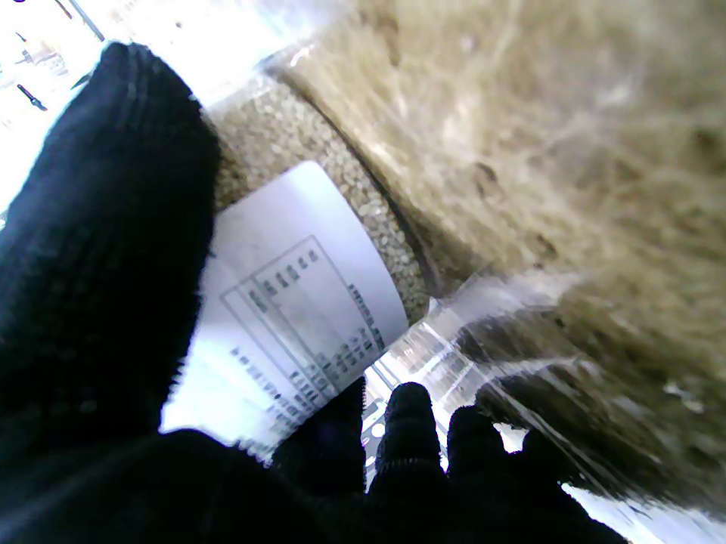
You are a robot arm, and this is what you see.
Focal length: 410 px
Check whether the distance from the camera to the point at 152,121 is below 0.03 meters. Answer yes or no.
Answer: no
What distance is the white paper label @ 296,302 from the camera at? No need to be exact.
Answer: I'd estimate 0.08 meters.
So how far away from us is the point at 288,380 in this picture? No need to be exact.
Answer: Around 0.08 meters.
How far away does the point at 209,384 sit from the point where this was shot? No need to be exact.
Answer: I'd say 0.07 meters.
Depth to the point at 199,26, please. No need to be exact.
Answer: About 0.12 meters.
Depth reading at the point at 267,191? No need to be exact.
Answer: Maybe 0.08 meters.
Q: distance between the white paper label @ 296,302 and the point at 199,26? No need to be exact.
Answer: approx 0.09 meters
